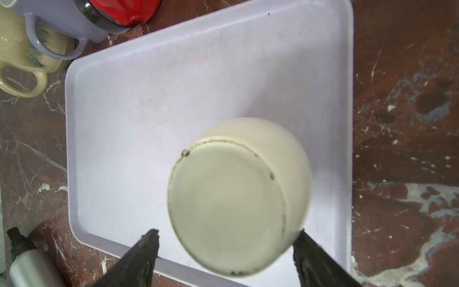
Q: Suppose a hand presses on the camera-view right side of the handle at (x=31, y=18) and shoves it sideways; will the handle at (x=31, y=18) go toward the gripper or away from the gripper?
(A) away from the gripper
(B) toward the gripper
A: (A) away from the gripper
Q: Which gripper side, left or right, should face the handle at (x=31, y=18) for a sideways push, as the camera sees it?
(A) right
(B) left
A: (B) left
